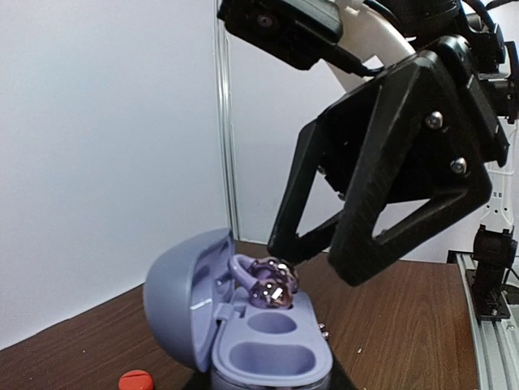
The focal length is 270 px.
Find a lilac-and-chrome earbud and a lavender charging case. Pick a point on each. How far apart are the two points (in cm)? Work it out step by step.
Lilac-and-chrome earbud: pixel (269, 292), depth ≈ 8.5 cm
Lavender charging case: pixel (204, 322), depth ≈ 6.6 cm
Gap in the image plane ≈ 1.7 cm
Depth gap = 8.5 - 6.6 = 1.9 cm
Total distance = √(gap in the image plane² + depth gap²) = √(1.7² + 1.9²) = 2.5 cm
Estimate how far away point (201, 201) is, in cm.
84.1
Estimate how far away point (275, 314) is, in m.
0.07
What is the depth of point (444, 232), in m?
0.63
